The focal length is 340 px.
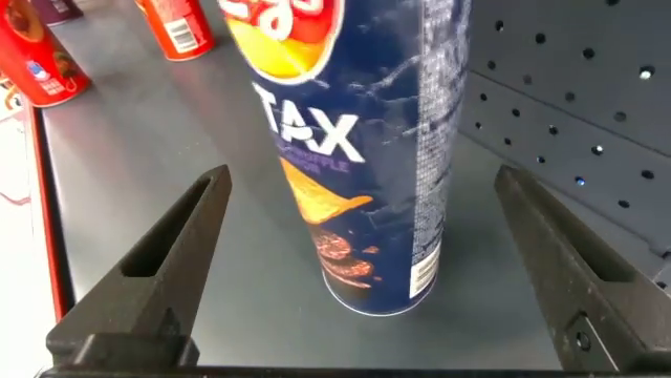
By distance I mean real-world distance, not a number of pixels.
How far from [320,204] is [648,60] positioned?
6.28 inches

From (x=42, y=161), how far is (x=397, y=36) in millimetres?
389

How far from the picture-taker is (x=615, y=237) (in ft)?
0.656

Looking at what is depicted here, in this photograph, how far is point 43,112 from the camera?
1.266 feet

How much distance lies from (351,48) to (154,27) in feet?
1.343

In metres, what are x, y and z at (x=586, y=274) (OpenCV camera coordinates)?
(0.057, 0.019, 0.078)

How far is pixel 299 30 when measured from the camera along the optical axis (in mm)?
72

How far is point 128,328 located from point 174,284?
0.69 inches

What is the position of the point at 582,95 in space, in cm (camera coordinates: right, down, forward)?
(13.1, -5.1, 18.2)

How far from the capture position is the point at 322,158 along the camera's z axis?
0.326 feet

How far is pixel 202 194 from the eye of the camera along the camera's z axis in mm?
105

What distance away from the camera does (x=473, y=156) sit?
0.837 ft

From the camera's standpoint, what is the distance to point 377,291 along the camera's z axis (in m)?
0.162

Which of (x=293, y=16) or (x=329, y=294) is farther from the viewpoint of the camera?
(x=329, y=294)

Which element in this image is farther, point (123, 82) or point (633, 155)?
point (123, 82)

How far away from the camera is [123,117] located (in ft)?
1.176

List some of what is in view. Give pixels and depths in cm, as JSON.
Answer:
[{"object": "can", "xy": [366, 158], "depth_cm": 9.6}]

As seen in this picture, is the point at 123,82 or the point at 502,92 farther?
the point at 123,82
